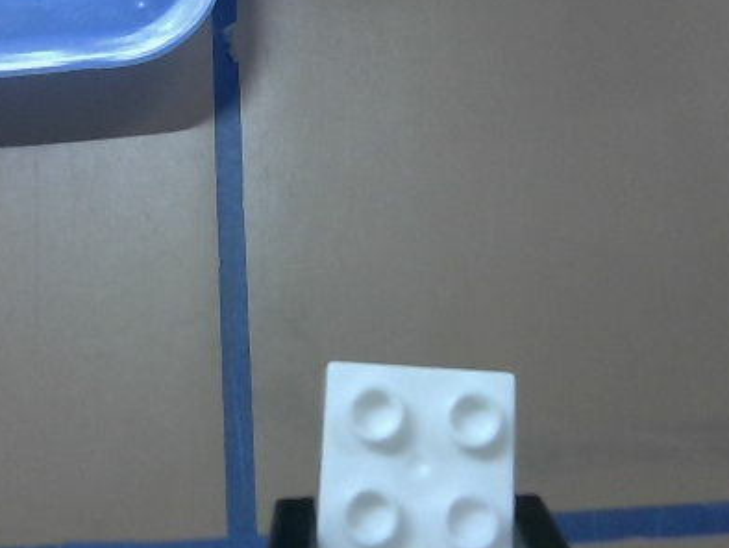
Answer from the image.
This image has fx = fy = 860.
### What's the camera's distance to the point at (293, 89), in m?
about 0.318 m

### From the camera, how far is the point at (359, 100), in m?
about 0.316 m

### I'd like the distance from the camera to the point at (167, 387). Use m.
about 0.300 m

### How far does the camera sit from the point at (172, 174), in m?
about 0.315 m

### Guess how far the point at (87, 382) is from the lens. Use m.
about 0.302 m

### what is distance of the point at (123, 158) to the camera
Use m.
about 0.318 m

